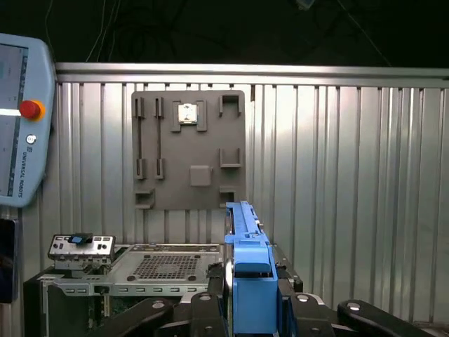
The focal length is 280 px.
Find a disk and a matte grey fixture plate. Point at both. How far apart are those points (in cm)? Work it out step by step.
Disk: at (245, 239), depth: about 15.1 cm
Matte grey fixture plate: at (190, 150), depth: about 50.8 cm
Offset across the image: about 10.6 cm
Depth offset = 50.8 - 15.1 = 35.7 cm
Distance = sqrt(offset across the image^2 + depth offset^2) = sqrt(10.6^2 + 35.7^2) = 37.2 cm
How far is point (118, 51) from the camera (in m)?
1.326
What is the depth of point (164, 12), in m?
1.309
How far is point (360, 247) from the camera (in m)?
0.527
